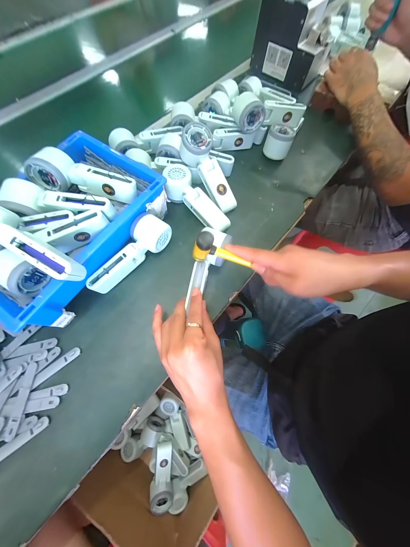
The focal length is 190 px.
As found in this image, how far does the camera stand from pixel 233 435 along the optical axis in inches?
9.29

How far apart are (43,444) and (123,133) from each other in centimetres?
55.6

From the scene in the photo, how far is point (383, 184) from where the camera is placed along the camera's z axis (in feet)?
1.432

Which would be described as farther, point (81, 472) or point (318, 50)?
point (318, 50)

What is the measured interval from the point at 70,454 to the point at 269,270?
37.3 cm

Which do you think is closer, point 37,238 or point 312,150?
point 37,238

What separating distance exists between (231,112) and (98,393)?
63.0 cm

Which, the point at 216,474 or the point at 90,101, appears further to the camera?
the point at 90,101

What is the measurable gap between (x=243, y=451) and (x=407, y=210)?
2.125 feet

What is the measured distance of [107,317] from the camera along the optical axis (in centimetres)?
32.5

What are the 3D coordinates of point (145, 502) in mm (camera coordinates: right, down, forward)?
(-157, 605, 510)

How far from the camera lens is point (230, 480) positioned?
0.743 feet

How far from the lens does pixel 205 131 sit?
36.2 centimetres

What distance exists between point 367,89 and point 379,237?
39.7cm

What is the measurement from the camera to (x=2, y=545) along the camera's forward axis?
9.15 inches

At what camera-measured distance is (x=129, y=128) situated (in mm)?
1716

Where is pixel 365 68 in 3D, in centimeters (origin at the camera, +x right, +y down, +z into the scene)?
(38.2, -48.7, 45.9)

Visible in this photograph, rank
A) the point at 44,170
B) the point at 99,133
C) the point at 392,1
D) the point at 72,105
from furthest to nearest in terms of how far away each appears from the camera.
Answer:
the point at 99,133 → the point at 72,105 → the point at 392,1 → the point at 44,170

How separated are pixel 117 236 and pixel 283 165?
416mm

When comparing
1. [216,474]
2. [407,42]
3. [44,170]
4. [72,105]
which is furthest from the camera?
[72,105]

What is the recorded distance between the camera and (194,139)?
1.167 ft

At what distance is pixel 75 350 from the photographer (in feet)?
1.014

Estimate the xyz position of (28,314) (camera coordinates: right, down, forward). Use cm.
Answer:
(-22.6, 5.2, 24.7)
